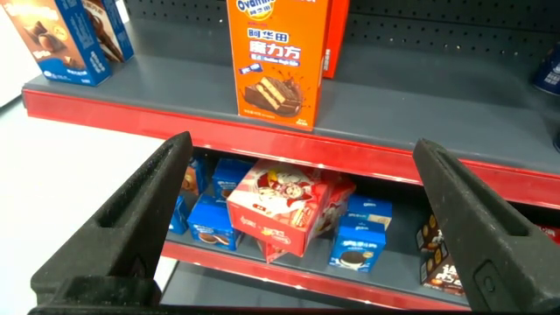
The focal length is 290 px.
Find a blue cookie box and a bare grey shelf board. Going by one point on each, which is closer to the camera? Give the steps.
Blue cookie box: pixel (360, 237), depth ≈ 58.7 cm
Bare grey shelf board: pixel (405, 95), depth ≈ 43.0 cm
Comparison: 43.0 < 58.7
Answer: bare grey shelf board
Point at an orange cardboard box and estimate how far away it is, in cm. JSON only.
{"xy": [276, 26], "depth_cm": 27.6}
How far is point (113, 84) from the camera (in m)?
0.436
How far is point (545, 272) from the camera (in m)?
0.066
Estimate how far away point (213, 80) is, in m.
0.441
